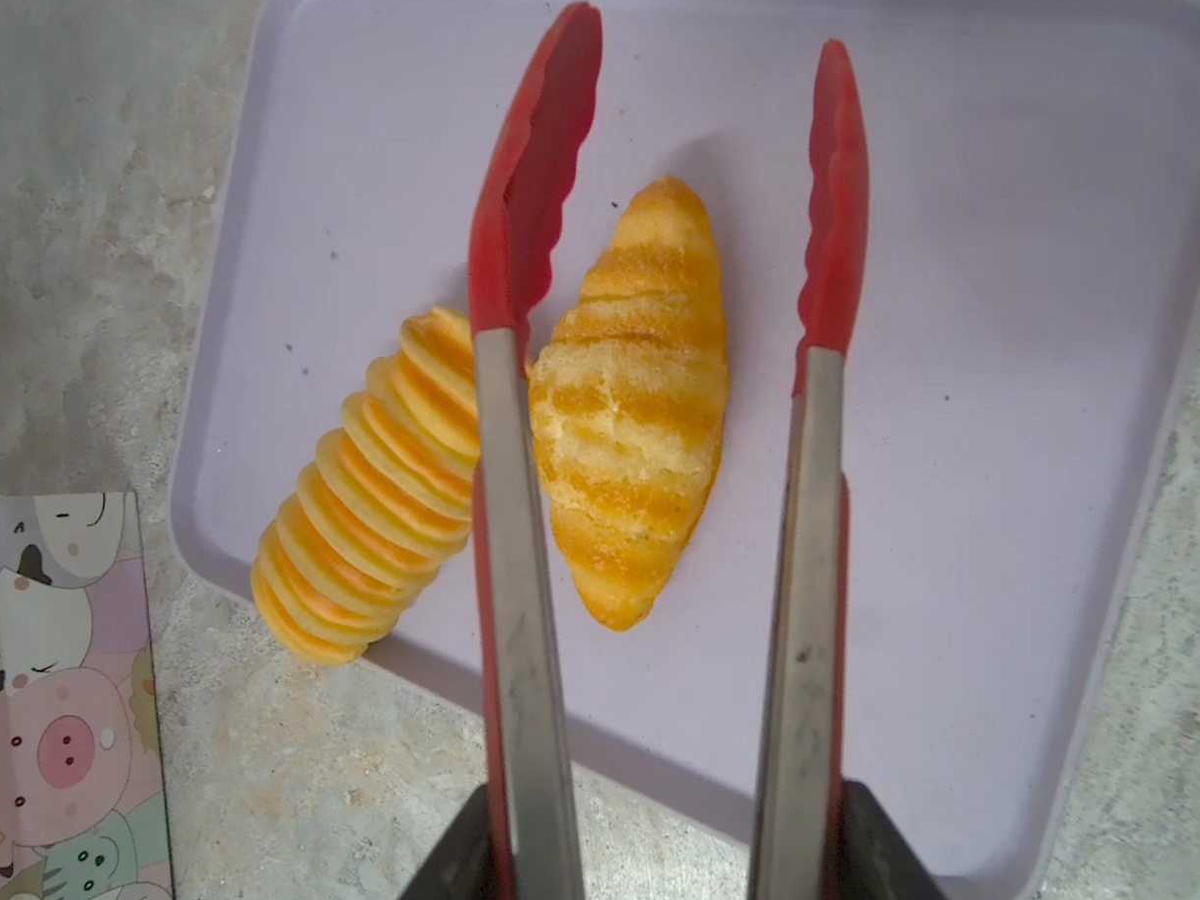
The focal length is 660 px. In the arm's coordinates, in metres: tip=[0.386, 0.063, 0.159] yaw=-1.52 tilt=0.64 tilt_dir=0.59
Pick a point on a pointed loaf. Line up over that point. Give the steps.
Pointed loaf: at (635, 419)
Spot straight below the gripper: (807, 630)
Error right in the picture ≈ -0.042 m
Error up in the picture ≈ 0.064 m
Picture right, in the arm's axes = (cos(yaw), sin(yaw)) = (cos(-1.52), sin(-1.52)) = (0.051, -0.999)
Picture up, in the arm's axes = (-sin(yaw), cos(yaw)) = (0.999, 0.051)
Move = error right × picture right + error up × picture up = -0.042 × (0.051, -0.999) + 0.064 × (0.999, 0.051) = (0.062, 0.045) m
New position = tip + move = (0.386, 0.063) + (0.062, 0.045) = (0.448, 0.108) m
Distance to move = √(0.062² + 0.045²) = 0.077 m
Lined up already (within 0.02 m)? 0.077 ≥ 0.02, so no
